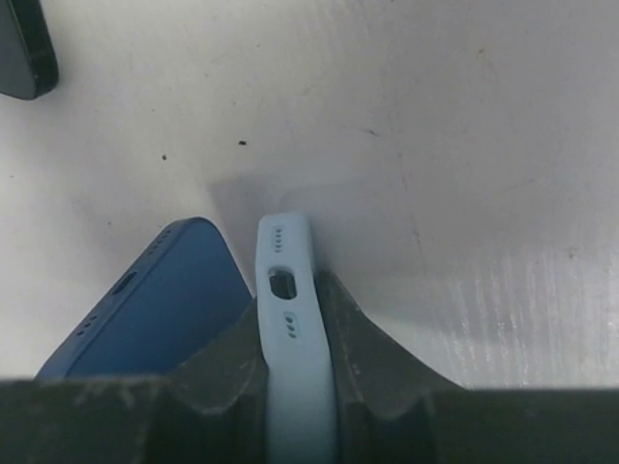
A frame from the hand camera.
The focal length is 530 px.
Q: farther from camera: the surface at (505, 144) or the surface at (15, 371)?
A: the surface at (15, 371)
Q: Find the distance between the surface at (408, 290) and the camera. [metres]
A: 0.135 m
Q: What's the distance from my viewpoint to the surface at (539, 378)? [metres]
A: 0.130 m
